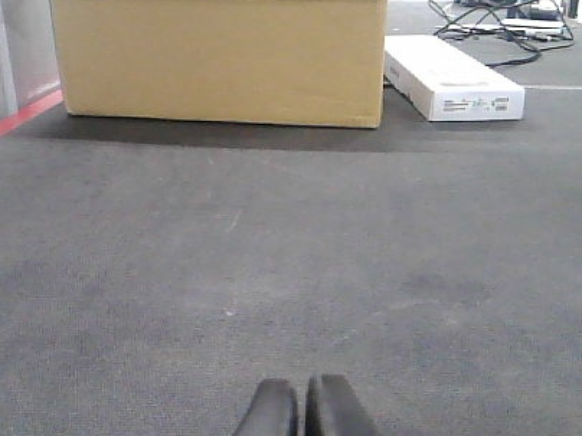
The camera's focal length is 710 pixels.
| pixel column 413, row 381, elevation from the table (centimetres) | 0.0 |
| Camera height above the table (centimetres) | 24.6 |
